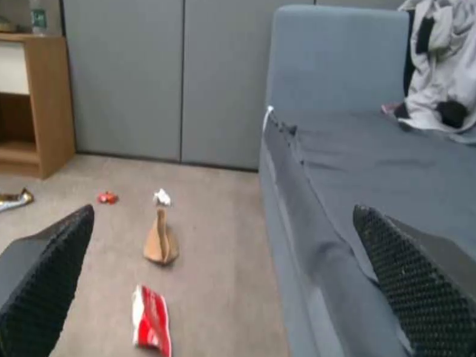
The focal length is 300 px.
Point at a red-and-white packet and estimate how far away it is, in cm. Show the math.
Location: (149, 305)
Edges: (133, 325), (169, 324)
Size in pixels = sqrt((169 - 133)**2 + (325 - 324)**2) = 36 px
Physical size ~ 7.9 cm
Depth = focal length * physical size / size in pixels = 300 * 7.9 / 36 = 65.8 cm
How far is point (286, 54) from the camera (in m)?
1.154
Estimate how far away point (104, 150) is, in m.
1.542
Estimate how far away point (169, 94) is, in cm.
141.0
